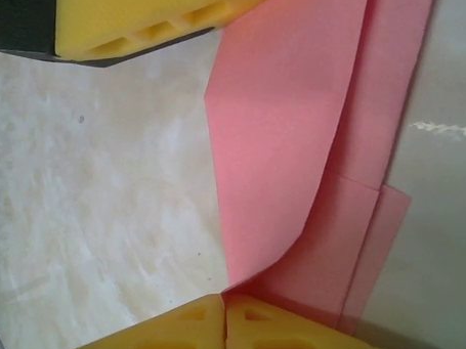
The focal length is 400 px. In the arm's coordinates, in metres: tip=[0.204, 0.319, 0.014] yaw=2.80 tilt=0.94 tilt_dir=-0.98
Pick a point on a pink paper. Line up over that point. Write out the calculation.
Pink paper: pixel (285, 59)
Spot straight below the gripper: (248, 308)
Offset right in the picture ≈ 0.017 m
Offset up in the picture ≈ 0.057 m
Picture right, in the arm's axes = (cos(yaw), sin(yaw)) = (cos(2.80), sin(2.80)) = (-0.942, 0.335)
Picture up, in the arm's axes = (-sin(yaw), cos(yaw)) = (-0.335, -0.942)
Move = offset right × picture right + offset up × picture up = 0.017 × (-0.942, 0.335) + 0.057 × (-0.335, -0.942) = (-0.035, -0.048) m
New position = tip + move = (0.204, 0.319) + (-0.035, -0.048) = (0.169, 0.271) m
Length of the move = √((-0.035)² + (-0.048)²) = 0.059 m
Lined up before the move (within 0.02 m)? 0.059 ≥ 0.02, so no
